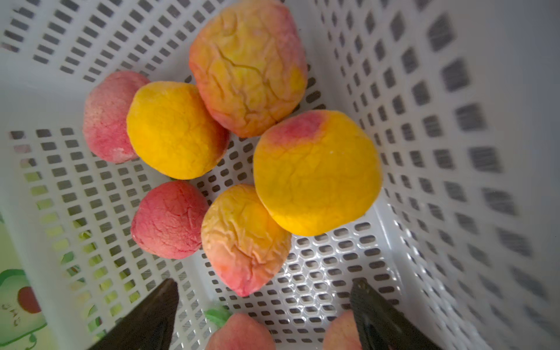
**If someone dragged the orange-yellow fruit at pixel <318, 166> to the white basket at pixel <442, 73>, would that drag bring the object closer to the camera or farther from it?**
closer

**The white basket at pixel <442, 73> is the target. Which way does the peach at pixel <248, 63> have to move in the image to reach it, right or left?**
right

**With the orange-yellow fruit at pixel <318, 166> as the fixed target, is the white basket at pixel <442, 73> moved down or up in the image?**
down

